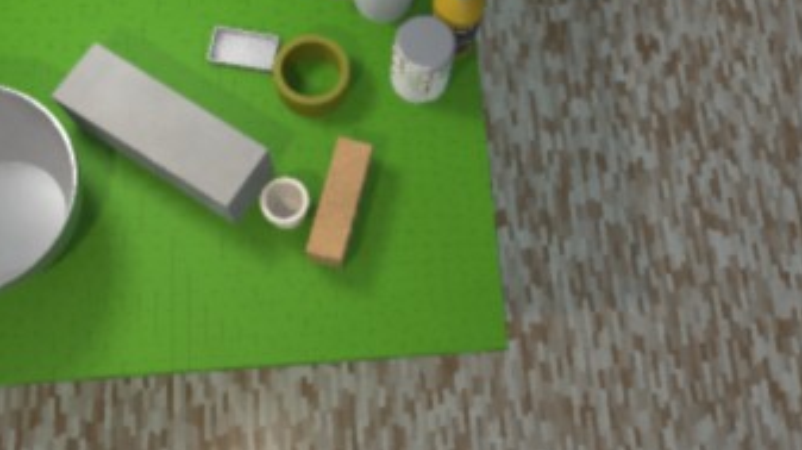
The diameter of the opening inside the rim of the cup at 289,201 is 4.6 cm.
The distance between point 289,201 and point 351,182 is 9.0 cm.
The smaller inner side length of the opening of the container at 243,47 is 4.5 cm.
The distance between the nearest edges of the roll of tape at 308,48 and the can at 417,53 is 5.5 cm.
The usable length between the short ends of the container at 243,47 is 8.0 cm.
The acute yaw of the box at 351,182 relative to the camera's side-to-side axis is 76°.
